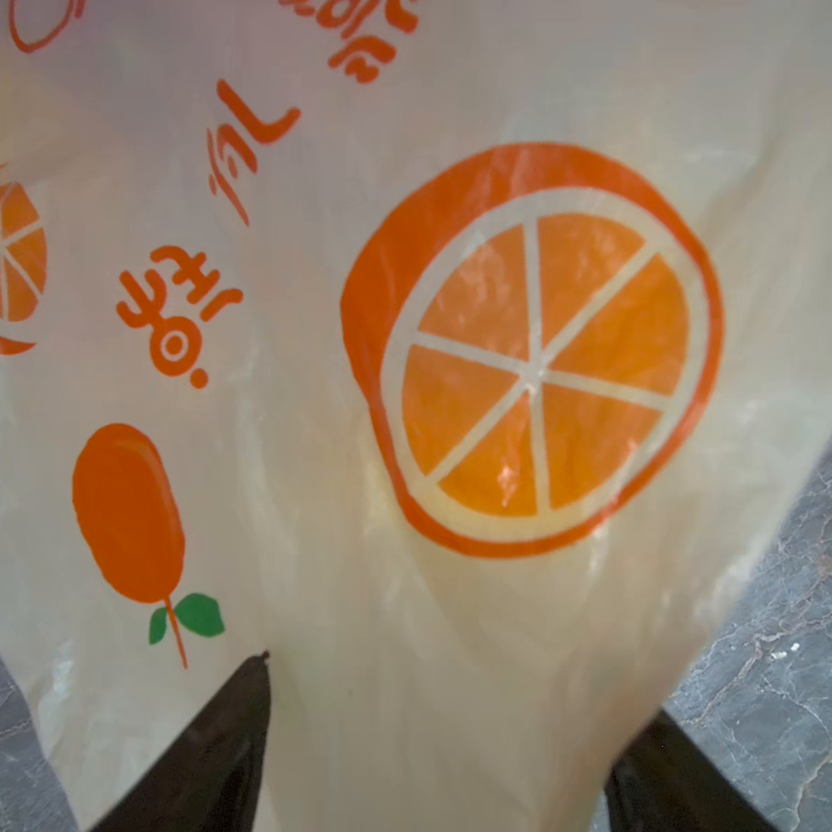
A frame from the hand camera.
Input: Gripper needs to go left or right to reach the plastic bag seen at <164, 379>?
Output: left
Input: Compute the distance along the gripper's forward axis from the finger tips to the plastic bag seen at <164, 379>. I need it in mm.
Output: 34
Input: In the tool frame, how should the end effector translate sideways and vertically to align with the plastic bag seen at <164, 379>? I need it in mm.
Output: 59 to the left; 47 up
